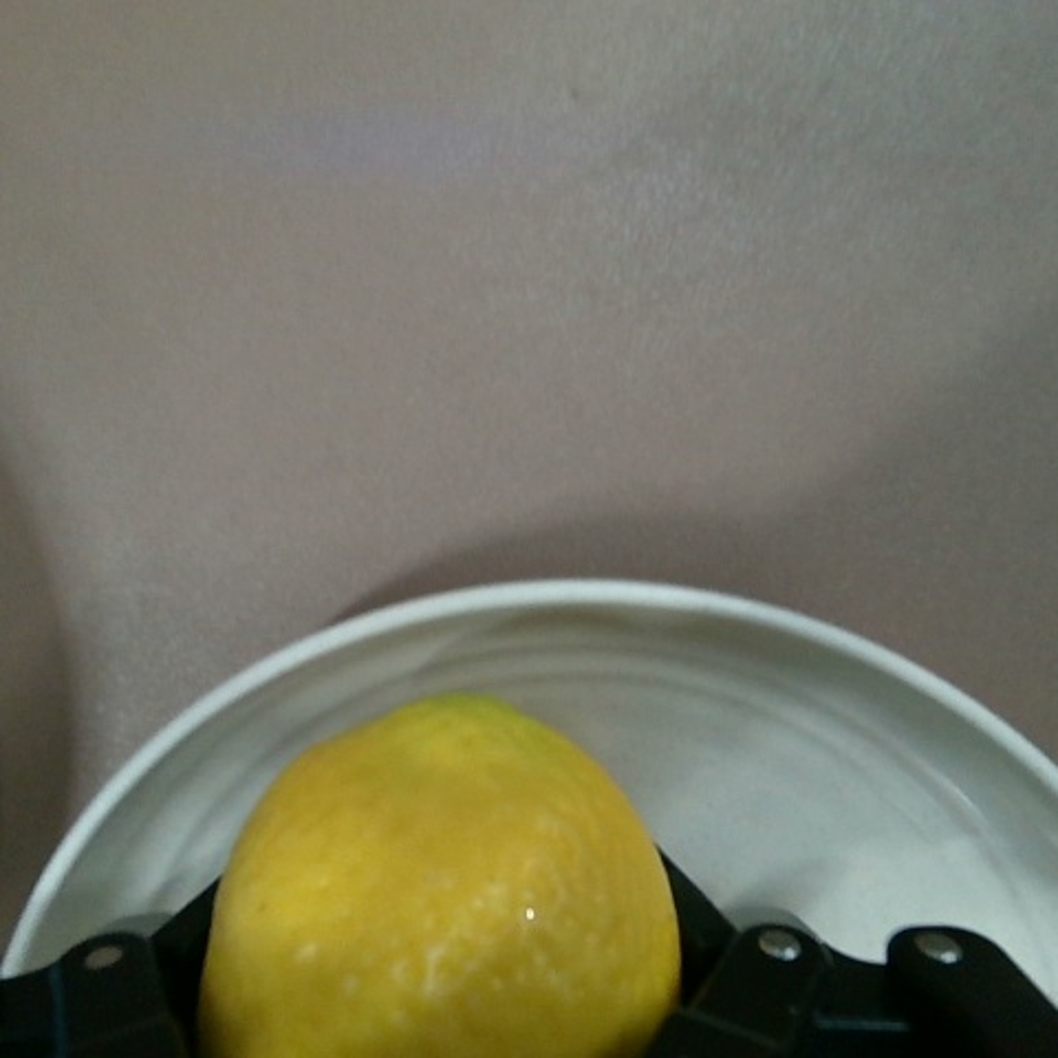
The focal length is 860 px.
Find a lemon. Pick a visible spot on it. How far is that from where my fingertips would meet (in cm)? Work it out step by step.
Where the fingertips would meet: pixel (460, 843), depth ≈ 16.4 cm
Lemon: pixel (446, 884), depth ≈ 10.0 cm
Forward = object depth - fingertip depth = 10.0 - 16.4 = -6.4 cm
Right of the fingertips ≈ 0.2 cm
Down from the fingertips ≈ -1.8 cm
Straight-line distance = √(forward² + right² + down²) = √((-6.4)² + 0.2² + (-1.8)²) = 6.7 cm
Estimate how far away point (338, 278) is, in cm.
14.0
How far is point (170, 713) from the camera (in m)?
0.15
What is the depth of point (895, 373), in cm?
13.7
